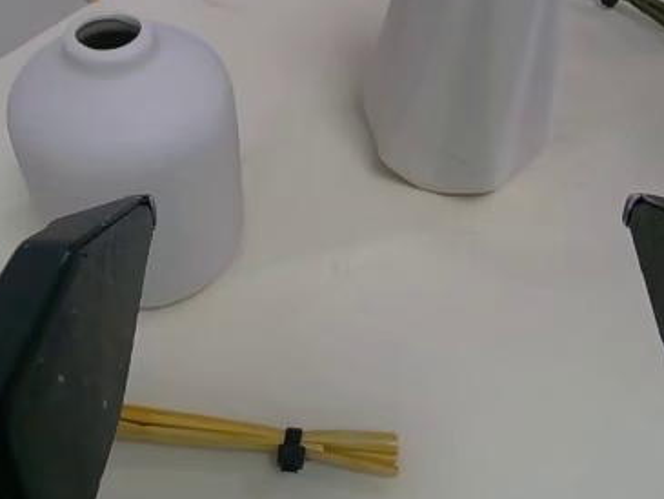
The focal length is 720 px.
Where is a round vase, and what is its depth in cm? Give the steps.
Location: (128, 153)
Edges: (25, 182), (239, 139)
Apparent size = sqrt((239 - 25)^2 + (182 - 139)^2) = 218 px
True size ≈ 6.6 cm
Depth = focal length * true size / apparent size = 720 * 6.6 / 218 = 21.8 cm
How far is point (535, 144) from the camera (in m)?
0.290
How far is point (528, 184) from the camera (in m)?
0.297
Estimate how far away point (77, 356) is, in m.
0.073
